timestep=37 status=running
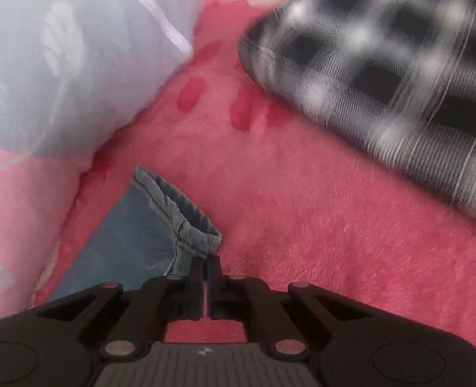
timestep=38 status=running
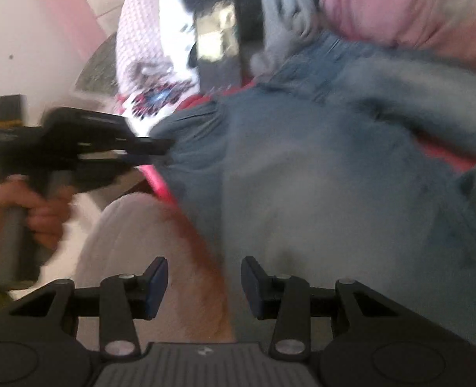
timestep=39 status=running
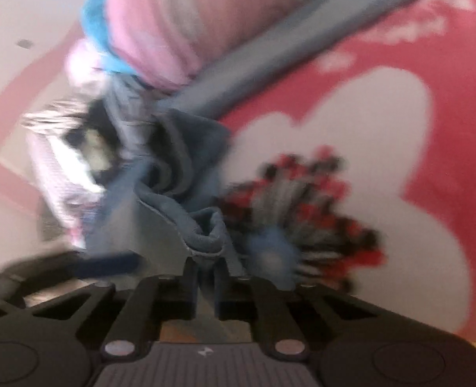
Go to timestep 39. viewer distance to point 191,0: 329 millimetres
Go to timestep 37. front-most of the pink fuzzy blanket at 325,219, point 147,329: point 147,329
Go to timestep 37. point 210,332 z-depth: 157 millimetres
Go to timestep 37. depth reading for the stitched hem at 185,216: 191 millimetres
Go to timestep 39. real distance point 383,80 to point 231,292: 136 millimetres
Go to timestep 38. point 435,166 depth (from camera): 163 millimetres
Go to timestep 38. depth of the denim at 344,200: 180 millimetres
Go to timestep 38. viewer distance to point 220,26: 396 millimetres
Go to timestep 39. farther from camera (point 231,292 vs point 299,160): point 299,160
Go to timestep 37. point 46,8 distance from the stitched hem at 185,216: 179 millimetres
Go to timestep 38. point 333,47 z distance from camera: 380 millimetres
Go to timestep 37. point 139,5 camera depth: 181 millimetres
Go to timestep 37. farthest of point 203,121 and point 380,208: point 203,121
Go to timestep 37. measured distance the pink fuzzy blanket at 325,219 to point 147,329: 121 millimetres
